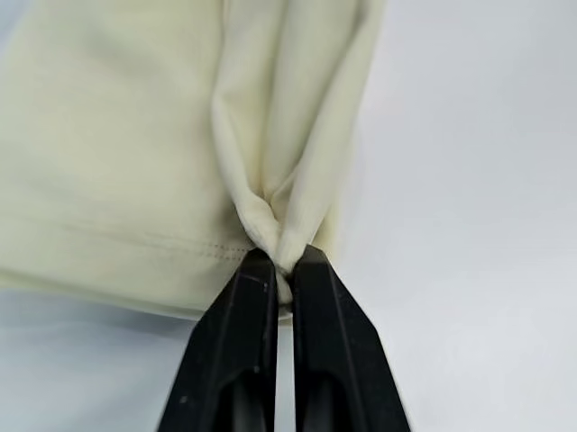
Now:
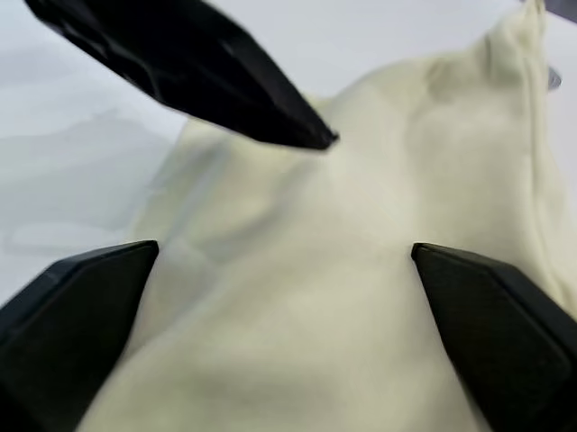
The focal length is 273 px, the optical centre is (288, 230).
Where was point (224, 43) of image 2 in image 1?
moved
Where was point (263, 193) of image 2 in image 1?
out of view
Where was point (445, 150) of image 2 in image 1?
out of view
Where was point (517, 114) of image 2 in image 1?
out of view
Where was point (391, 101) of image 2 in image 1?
out of view
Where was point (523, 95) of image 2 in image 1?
out of view
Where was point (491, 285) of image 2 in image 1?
on the gripper
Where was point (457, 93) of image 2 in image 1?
out of view
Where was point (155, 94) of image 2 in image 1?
out of view
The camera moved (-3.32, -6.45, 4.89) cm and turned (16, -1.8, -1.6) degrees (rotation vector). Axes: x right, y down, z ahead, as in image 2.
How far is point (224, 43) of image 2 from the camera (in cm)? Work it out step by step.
Match in image 1: it moved, so can't triangulate
Depth by eye: about 6.0 cm
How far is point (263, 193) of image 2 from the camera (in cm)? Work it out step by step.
Match in image 1: out of view, so can't triangulate
Depth by eye: about 10.2 cm
